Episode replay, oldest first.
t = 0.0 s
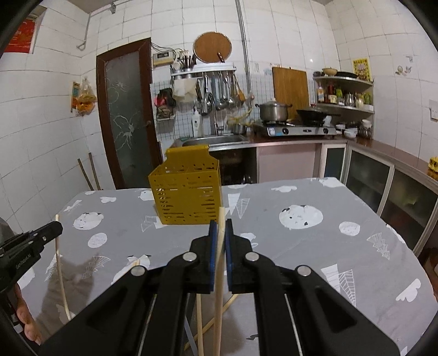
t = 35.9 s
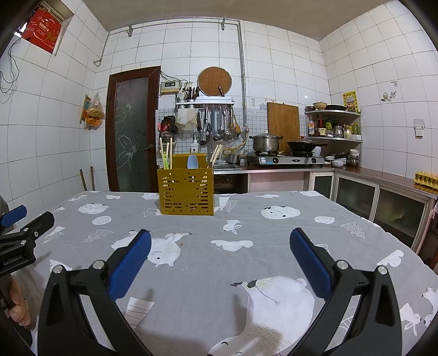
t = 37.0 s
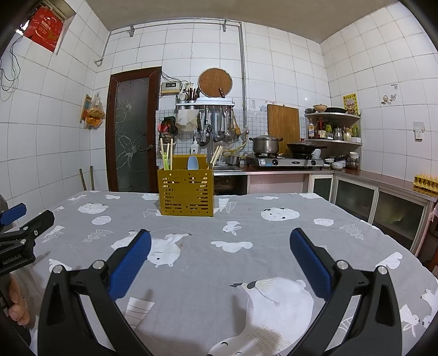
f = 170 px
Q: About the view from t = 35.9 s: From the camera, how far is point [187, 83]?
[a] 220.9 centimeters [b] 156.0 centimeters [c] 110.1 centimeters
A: b
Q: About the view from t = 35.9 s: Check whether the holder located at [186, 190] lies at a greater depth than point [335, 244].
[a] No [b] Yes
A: b
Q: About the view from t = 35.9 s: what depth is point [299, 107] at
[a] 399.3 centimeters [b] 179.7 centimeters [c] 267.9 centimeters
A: b
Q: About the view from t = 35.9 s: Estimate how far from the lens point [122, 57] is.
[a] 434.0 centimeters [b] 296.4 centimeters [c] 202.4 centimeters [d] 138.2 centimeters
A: d
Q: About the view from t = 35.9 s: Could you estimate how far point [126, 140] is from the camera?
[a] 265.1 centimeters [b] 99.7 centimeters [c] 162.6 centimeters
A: c
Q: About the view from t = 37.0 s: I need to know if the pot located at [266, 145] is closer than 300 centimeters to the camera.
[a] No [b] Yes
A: b
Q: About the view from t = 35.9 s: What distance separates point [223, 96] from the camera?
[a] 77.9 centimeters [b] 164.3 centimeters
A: b
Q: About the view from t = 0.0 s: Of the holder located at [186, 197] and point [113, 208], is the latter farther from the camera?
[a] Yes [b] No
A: a
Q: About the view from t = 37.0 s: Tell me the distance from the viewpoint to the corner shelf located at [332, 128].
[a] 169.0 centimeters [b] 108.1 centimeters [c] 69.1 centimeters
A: a
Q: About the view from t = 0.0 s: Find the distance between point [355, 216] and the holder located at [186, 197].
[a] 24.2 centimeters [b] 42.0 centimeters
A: b
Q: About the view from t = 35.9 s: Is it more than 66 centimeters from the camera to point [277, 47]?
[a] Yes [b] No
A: a
